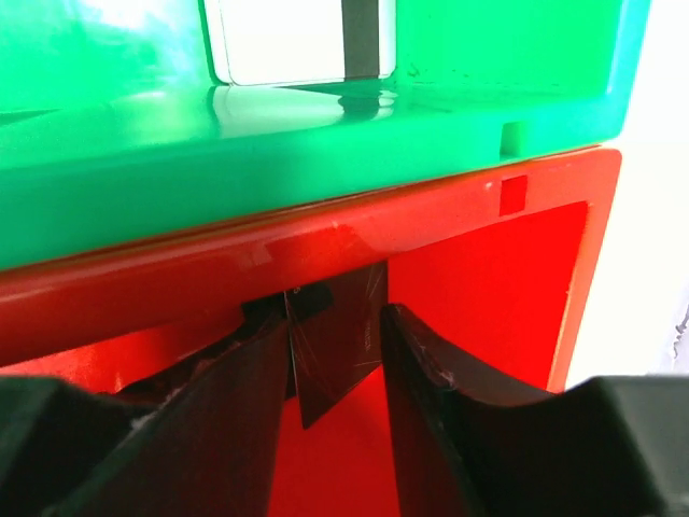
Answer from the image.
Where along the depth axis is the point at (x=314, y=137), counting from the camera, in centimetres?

5.7 cm

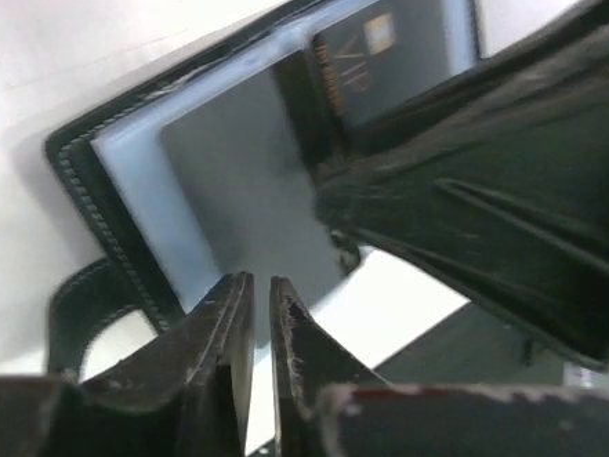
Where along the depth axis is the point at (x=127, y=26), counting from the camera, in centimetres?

13.8 cm

